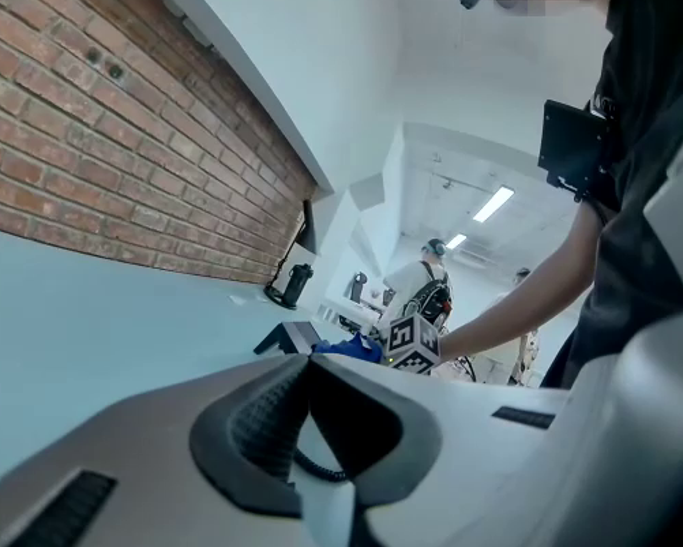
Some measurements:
What distance is there between the phone near 284,337 and point 353,138?
1.18 meters
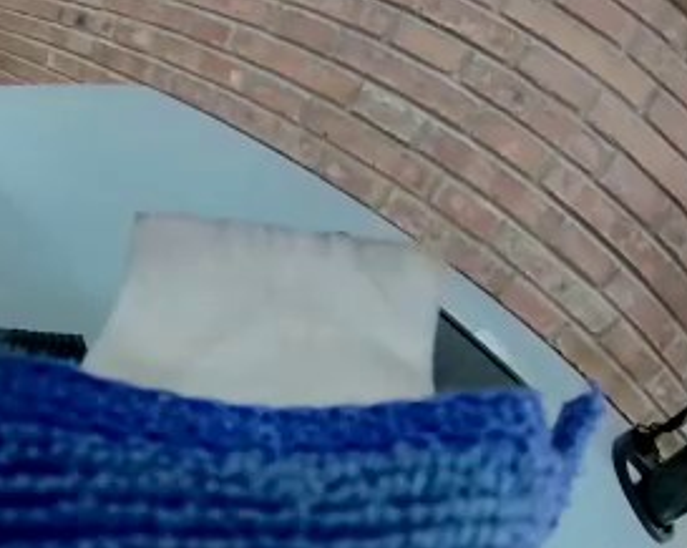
What distance is there between point 512,69 and point 393,219?
0.29 meters
